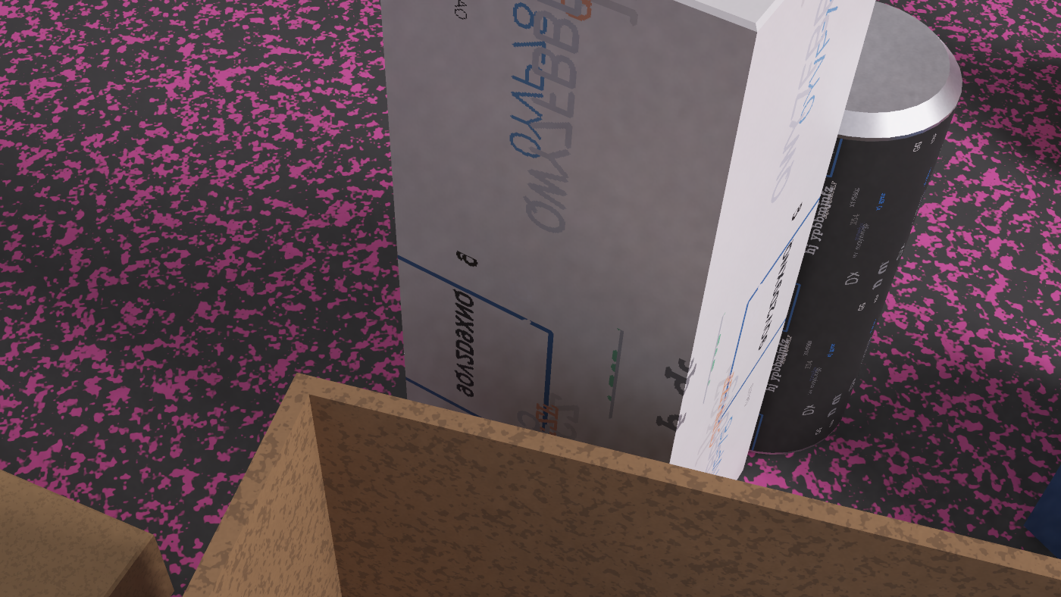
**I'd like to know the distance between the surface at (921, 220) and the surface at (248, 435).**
approx. 0.248 m

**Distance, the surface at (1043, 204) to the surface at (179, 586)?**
approx. 0.327 m

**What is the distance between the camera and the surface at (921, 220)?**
approx. 0.456 m

